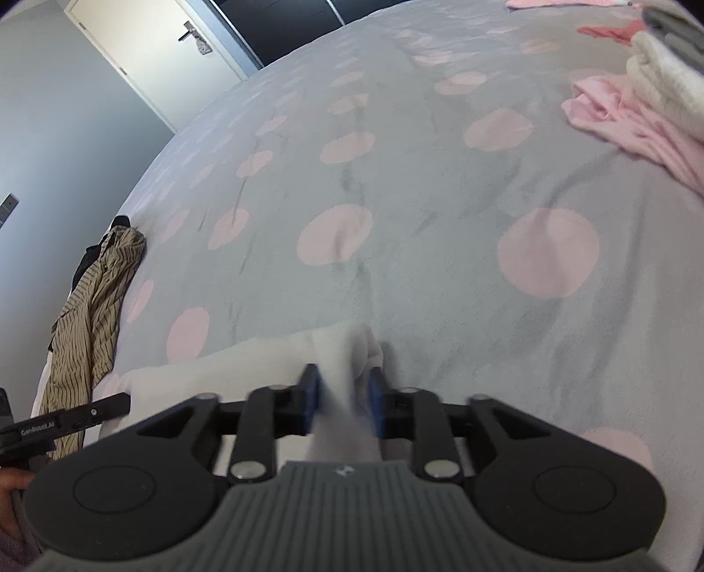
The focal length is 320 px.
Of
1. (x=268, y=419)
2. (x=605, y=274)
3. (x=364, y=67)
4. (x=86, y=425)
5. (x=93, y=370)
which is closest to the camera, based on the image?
(x=268, y=419)

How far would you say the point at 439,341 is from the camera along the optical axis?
18.8 cm

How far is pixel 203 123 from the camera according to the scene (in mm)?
1049

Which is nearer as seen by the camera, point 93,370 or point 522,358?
point 522,358

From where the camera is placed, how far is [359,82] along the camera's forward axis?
0.502 meters

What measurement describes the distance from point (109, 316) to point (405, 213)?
46.9cm

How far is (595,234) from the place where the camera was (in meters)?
0.167

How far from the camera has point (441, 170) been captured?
267 millimetres

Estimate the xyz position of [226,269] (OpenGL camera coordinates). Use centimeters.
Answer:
(-13.1, 3.0, -34.1)

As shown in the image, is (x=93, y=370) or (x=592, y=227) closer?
(x=592, y=227)

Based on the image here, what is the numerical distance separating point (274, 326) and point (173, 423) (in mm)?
187

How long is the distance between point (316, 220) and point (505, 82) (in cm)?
28.9

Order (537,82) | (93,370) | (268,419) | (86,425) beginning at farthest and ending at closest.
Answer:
(93,370), (537,82), (86,425), (268,419)

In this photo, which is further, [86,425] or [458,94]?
[458,94]

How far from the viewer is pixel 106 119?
1.683 meters

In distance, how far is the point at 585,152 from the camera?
0.200 meters

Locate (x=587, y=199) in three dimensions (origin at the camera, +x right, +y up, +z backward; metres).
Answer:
(0.170, 0.069, -0.182)

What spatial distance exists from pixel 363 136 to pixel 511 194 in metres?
0.216

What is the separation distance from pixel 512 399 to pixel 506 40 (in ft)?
1.867

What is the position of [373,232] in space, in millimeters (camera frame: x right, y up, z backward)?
(21, 51, -263)

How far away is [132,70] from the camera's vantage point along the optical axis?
1.799 m

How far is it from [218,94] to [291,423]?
281.2 cm

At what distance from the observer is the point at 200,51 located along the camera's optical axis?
1790 mm
